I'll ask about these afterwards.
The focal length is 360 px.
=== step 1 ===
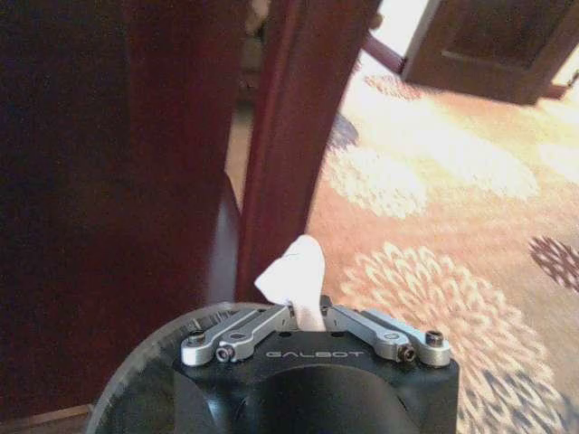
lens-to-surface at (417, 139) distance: 1.312 metres
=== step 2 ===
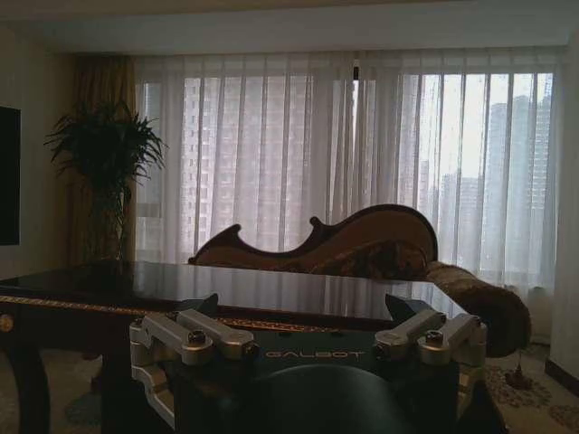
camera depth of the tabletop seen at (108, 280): 0.913 metres
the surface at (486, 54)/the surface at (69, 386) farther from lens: the surface at (486, 54)
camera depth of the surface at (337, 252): 2.315 metres
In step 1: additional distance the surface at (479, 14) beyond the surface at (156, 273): 1.032 metres
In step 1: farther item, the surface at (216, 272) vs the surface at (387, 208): the surface at (387, 208)
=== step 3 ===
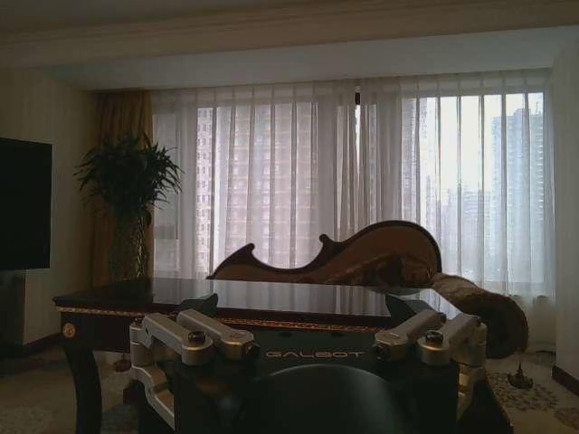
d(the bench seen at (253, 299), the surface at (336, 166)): 2.328 metres
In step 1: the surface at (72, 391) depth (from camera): 0.417 metres
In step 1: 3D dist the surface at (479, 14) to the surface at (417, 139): 0.799 metres
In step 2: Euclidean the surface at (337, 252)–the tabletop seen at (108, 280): 1.614 metres
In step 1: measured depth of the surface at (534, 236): 0.994 metres
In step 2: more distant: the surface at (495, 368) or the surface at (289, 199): the surface at (289, 199)
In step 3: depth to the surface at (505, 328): 1.553 metres
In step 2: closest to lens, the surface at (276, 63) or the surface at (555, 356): the surface at (555, 356)
